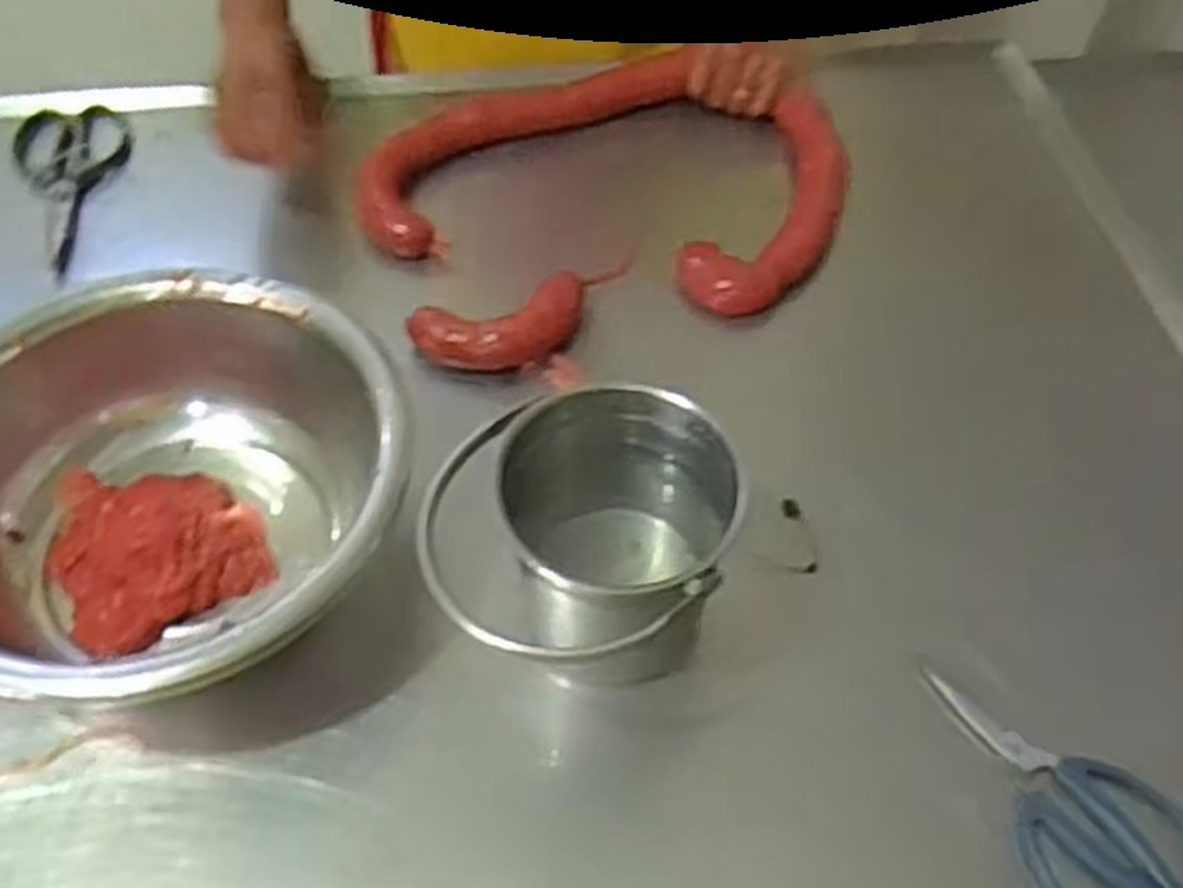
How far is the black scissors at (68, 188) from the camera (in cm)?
90.9
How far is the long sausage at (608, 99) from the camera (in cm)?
90.1
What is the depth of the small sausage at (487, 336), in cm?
80.9
